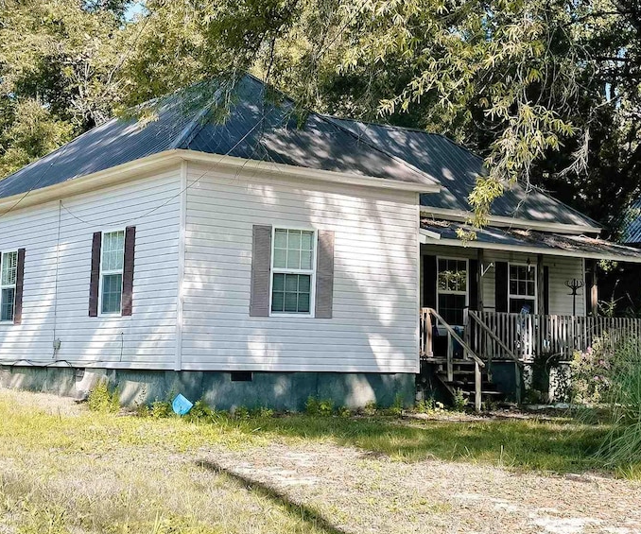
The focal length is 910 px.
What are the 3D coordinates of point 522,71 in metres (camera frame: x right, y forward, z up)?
(2.16, 9.57, 2.10)

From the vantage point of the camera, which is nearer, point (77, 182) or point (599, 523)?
point (599, 523)

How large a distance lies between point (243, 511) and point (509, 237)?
11.8m

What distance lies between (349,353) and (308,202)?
2.59 meters

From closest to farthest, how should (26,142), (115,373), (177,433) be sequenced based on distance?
(177,433) < (115,373) < (26,142)

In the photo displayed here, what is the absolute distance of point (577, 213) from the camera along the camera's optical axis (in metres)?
21.0

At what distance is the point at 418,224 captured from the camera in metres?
15.8

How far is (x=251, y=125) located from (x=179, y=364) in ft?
14.0

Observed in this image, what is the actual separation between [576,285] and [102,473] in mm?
14159

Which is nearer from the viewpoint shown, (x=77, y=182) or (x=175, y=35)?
(x=175, y=35)

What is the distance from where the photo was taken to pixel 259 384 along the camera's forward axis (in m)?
14.2

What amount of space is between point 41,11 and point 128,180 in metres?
18.3

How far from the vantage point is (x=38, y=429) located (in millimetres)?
10933

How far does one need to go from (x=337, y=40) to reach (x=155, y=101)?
4.56m

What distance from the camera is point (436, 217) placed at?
1792cm

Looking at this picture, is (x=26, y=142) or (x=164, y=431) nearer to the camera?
(x=164, y=431)

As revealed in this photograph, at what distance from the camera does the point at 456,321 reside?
18.2m

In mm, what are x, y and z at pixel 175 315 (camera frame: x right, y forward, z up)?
(-2119, 13550, -699)

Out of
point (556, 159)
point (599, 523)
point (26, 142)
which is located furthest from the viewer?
point (26, 142)

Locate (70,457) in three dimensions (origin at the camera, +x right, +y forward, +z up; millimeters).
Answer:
(-2315, 8722, -1767)

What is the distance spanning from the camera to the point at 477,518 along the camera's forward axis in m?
6.42

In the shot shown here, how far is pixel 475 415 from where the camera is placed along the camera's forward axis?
49.3ft

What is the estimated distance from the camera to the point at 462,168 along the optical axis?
20720 millimetres
